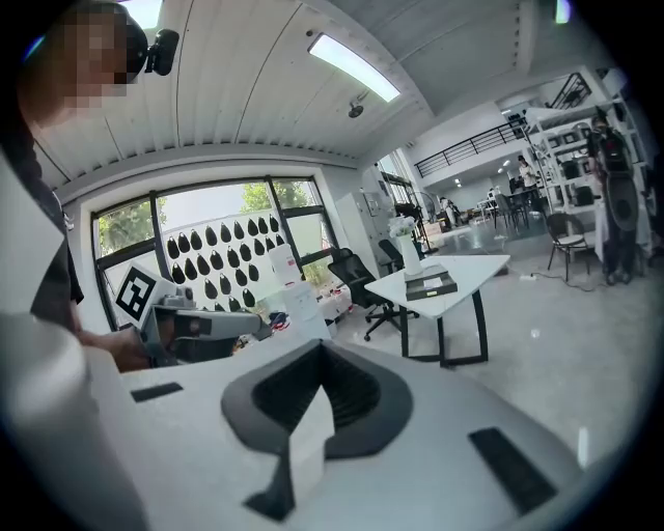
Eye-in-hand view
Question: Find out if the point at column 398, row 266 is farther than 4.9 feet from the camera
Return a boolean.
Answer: True

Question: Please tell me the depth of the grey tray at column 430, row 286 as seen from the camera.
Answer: 2.2 feet

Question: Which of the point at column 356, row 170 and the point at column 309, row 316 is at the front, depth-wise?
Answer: The point at column 309, row 316

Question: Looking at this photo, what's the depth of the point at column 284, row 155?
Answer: 6.9 feet

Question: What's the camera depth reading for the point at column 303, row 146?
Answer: 7.5 feet

